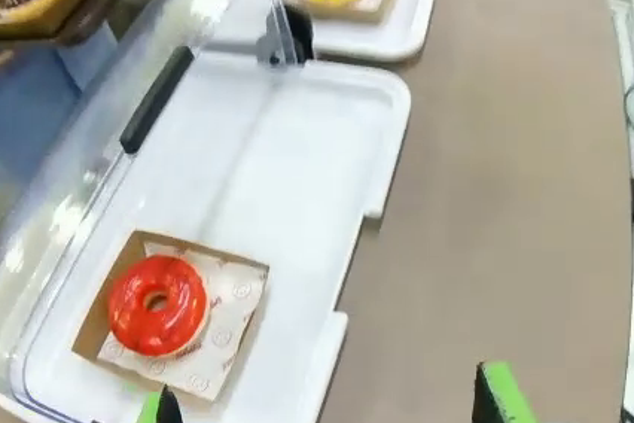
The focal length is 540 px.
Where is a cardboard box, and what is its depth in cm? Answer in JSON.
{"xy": [235, 280], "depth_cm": 48.0}
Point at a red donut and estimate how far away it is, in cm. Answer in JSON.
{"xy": [158, 298], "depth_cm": 46.7}
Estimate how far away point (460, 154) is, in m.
0.530
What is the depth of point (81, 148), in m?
0.357
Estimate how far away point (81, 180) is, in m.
0.339
